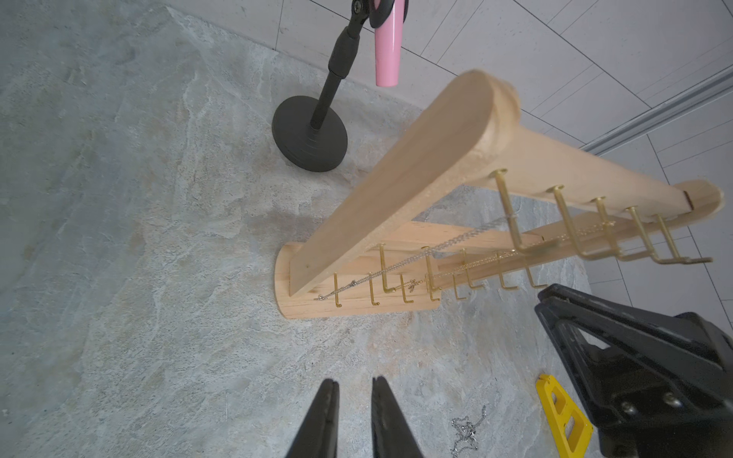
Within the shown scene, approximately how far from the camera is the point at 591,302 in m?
0.168

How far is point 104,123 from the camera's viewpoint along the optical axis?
272 millimetres

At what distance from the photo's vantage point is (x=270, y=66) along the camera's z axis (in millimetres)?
385

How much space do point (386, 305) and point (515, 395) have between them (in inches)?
10.72

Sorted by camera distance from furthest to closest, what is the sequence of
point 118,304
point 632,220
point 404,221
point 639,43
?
point 639,43, point 118,304, point 632,220, point 404,221

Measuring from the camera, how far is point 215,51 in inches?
13.89

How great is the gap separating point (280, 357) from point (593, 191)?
29.0 centimetres

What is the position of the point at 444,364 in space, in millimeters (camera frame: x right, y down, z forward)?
(128, 169, 370)

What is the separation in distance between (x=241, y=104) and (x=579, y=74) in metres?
0.598

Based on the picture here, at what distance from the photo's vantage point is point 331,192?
1.213 ft

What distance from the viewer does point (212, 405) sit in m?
0.245

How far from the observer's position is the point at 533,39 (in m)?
0.421

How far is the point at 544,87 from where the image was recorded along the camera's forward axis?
1.640ft

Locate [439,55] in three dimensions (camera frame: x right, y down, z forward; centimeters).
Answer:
(14.5, -29.9, 44.2)

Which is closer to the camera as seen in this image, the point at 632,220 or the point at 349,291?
the point at 632,220

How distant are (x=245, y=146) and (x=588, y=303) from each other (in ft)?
1.226
